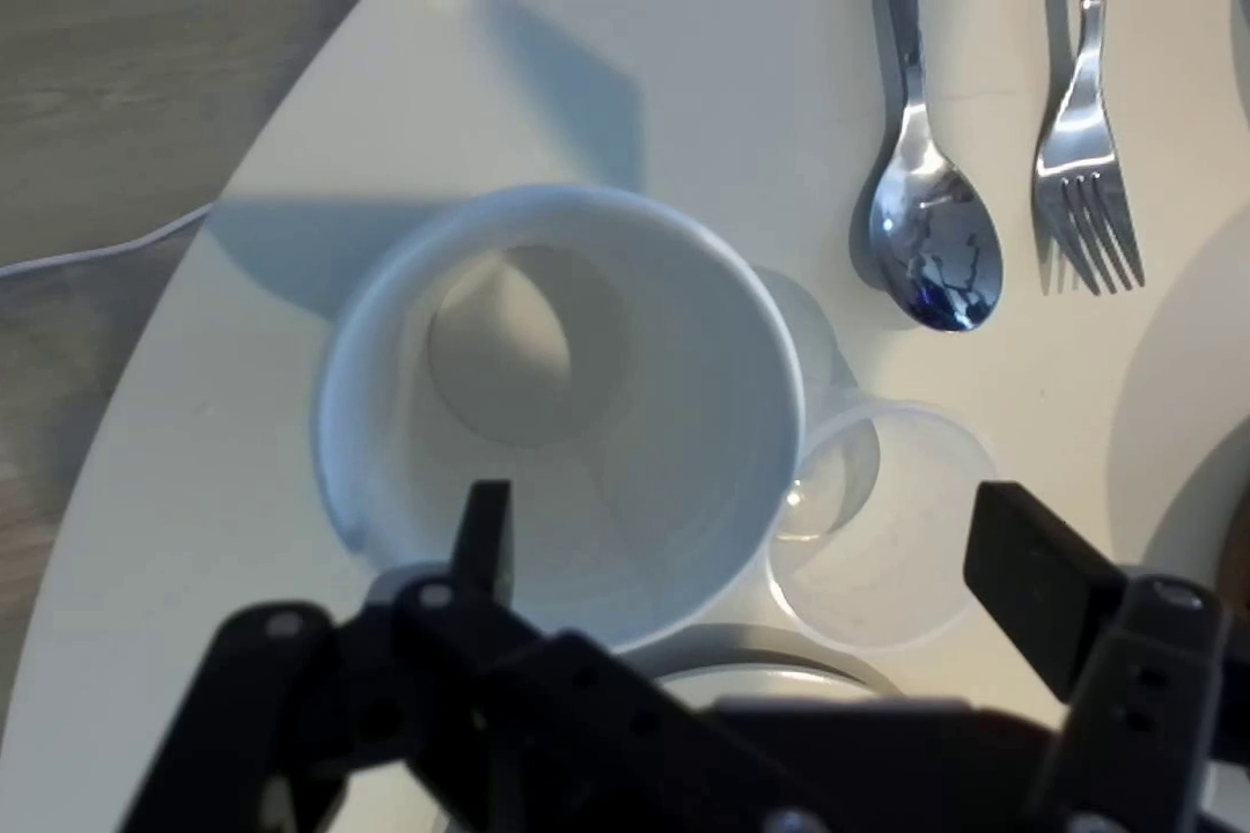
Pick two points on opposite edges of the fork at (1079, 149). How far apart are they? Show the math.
Real size: about 2.4 cm
Edges: (1037, 155), (1115, 144)
Size in pixels = sqrt((1115 - 1037)^2 + (155 - 144)^2) = 79 px
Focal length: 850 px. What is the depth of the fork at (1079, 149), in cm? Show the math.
Depth = focal length * real size / size in pixels = 850 * 2.4 / 79 = 25.8 cm
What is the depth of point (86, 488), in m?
0.264
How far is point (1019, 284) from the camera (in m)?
0.281
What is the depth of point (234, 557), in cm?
27.5
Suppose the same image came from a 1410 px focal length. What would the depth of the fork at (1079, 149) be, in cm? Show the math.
Depth = focal length * real size / size in pixels = 1410 * 2.4 / 79 = 42.8 cm
